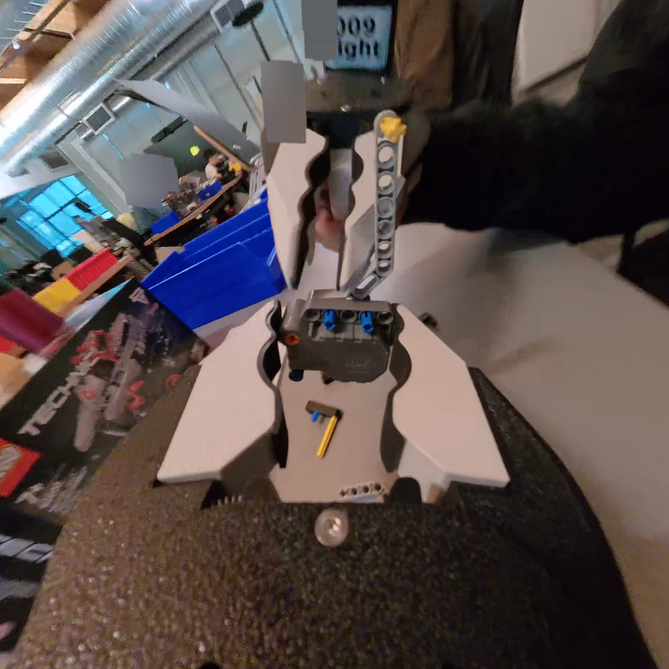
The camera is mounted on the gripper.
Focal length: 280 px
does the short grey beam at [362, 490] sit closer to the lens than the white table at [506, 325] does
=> Yep
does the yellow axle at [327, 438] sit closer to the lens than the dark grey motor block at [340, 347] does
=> Nope
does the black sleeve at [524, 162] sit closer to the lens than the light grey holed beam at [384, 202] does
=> Nope
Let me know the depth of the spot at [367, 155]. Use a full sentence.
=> Measured from the camera, the spot at [367, 155] is 14.1cm away.
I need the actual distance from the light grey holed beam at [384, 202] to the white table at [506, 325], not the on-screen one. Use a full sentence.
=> The vector from the light grey holed beam at [384, 202] to the white table at [506, 325] has a length of 17.0cm.
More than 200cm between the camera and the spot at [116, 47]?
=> Yep
